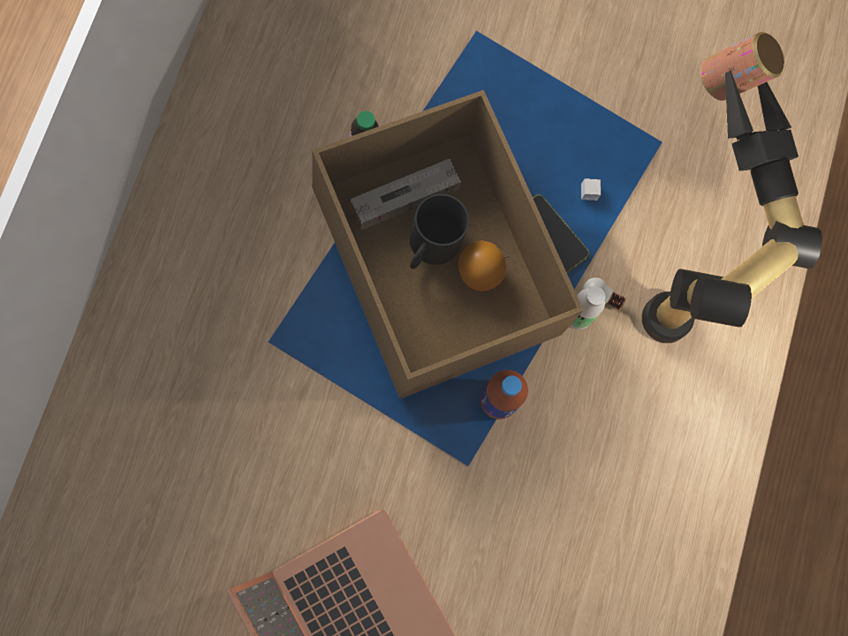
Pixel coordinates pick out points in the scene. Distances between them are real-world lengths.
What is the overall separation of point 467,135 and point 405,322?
0.361m

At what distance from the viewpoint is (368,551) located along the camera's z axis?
1.913 m

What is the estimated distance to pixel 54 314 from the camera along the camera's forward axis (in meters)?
1.816

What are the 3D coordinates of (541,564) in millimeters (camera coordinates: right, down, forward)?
(192, 403, 1945)

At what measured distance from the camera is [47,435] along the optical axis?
192.2 cm

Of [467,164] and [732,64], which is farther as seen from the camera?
[467,164]

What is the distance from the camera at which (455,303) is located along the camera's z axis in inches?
80.03

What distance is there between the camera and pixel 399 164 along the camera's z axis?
208.4 centimetres

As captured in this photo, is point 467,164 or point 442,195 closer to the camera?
point 442,195

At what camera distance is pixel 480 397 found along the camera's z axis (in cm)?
198.8

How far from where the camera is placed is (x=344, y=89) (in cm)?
211.5

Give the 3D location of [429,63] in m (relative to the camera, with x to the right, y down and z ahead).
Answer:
(0.010, -0.458, 2.142)

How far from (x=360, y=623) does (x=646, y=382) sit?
62.6 centimetres

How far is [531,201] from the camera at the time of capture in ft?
6.272

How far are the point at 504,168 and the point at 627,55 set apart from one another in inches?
15.58

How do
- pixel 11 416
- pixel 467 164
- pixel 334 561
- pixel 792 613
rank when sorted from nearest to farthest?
pixel 11 416
pixel 334 561
pixel 467 164
pixel 792 613

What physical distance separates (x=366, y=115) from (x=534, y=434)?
60.1 centimetres
